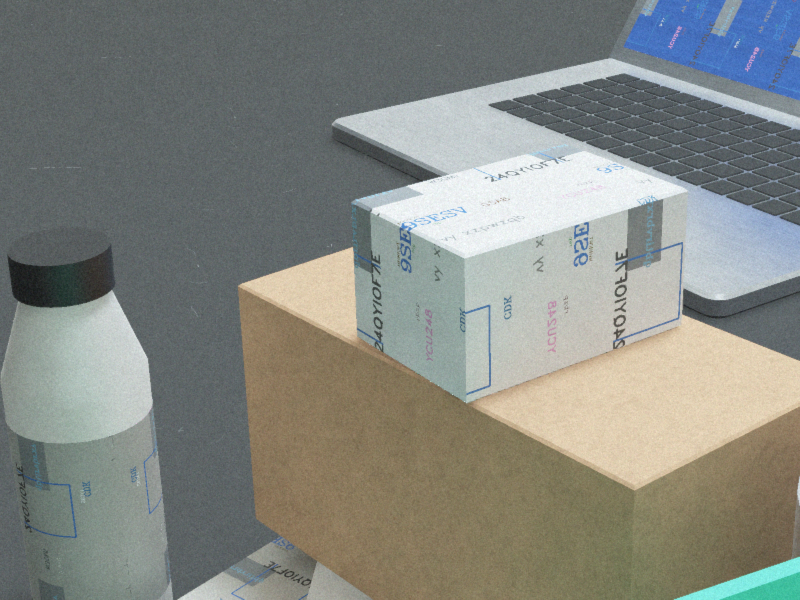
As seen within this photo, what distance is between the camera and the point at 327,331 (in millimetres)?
446

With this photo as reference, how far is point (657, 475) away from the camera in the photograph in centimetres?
36.7

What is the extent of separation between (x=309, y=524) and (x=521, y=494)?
10.8 centimetres

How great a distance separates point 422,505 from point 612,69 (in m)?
0.664

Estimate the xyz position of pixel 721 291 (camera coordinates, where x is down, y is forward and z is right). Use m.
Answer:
(-0.004, 0.710, 0.145)

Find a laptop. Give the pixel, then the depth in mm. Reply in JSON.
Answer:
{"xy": [654, 117], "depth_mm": 945}

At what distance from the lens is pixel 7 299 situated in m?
0.755

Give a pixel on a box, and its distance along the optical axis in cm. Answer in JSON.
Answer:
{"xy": [518, 268], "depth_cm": 39.6}

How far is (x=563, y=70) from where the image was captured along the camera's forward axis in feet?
3.440

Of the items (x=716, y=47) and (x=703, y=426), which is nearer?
(x=703, y=426)

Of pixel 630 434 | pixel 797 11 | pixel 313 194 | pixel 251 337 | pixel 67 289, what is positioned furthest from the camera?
pixel 797 11

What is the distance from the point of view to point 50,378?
0.454 metres

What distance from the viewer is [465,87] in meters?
1.061

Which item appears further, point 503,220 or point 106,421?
point 106,421

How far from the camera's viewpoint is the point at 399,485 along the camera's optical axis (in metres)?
0.439

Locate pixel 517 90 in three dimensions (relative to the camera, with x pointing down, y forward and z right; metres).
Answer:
(-0.135, 1.009, 0.076)

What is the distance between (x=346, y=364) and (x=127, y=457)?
7.7 cm

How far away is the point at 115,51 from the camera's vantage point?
1.175 metres

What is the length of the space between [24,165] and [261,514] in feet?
1.606
